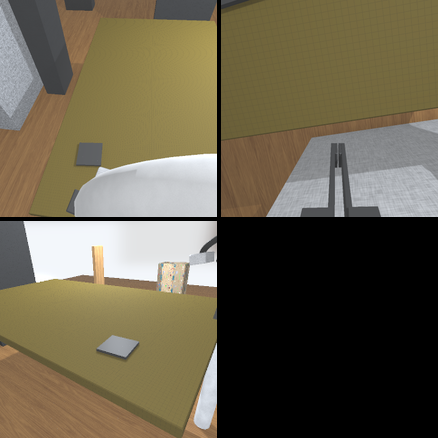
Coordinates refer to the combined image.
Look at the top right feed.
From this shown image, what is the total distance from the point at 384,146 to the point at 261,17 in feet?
2.24

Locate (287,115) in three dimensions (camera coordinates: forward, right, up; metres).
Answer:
(0.245, -0.064, -0.010)

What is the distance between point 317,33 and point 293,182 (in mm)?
538

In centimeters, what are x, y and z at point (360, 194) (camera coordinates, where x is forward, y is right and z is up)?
(45.9, 9.1, -25.4)

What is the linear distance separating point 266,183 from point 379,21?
123.8cm

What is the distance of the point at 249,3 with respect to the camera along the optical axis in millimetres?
221

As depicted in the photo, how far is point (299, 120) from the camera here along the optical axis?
245 mm

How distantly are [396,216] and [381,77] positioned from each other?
345 millimetres

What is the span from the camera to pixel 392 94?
0.731 ft

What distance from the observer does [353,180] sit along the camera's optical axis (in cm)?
52.7

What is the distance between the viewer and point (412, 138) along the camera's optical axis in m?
0.75

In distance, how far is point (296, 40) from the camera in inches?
8.78

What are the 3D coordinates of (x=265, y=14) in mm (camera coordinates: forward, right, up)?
(221, -86, 127)

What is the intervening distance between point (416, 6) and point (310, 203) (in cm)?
52.1

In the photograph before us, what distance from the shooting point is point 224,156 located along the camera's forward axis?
1.13 m

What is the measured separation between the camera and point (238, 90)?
0.25 m

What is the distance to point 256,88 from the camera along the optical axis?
0.795ft
